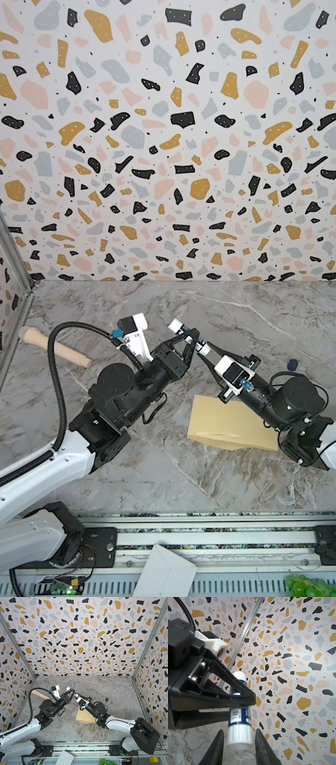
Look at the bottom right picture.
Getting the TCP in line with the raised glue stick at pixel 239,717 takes 0.1 centimetres to the right and 1.3 centimetres up.
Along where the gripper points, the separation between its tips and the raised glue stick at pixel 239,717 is 0.7 centimetres.
